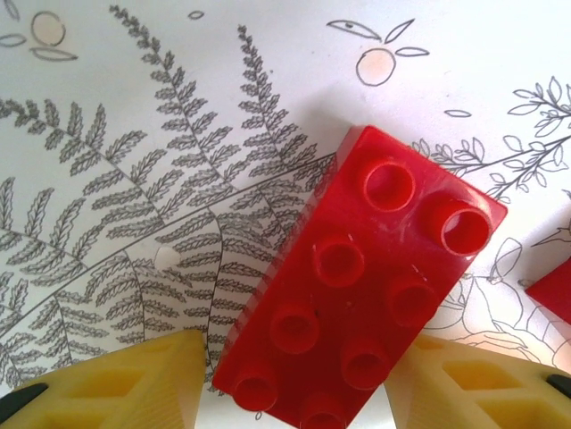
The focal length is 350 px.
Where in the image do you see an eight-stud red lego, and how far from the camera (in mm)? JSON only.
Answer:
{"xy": [357, 295], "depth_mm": 71}

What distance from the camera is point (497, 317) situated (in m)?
0.09

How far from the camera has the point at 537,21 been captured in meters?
0.07

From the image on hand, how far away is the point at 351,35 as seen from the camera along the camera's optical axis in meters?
0.07

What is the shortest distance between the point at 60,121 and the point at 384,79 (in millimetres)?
76

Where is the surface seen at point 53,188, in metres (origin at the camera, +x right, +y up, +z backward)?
(-0.058, 0.007, -0.085)

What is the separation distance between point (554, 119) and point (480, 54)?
23 mm

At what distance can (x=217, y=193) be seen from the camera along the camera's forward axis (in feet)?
0.28

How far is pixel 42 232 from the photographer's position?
8.8 cm

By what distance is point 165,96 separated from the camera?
79 millimetres

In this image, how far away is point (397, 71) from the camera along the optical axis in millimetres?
77

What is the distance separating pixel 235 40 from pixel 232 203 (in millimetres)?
37

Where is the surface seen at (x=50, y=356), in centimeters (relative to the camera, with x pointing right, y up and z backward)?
(-6.7, -4.0, -9.7)

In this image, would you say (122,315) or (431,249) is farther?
(122,315)

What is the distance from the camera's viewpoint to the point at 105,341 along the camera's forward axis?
0.312ft

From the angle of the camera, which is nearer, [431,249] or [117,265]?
[431,249]
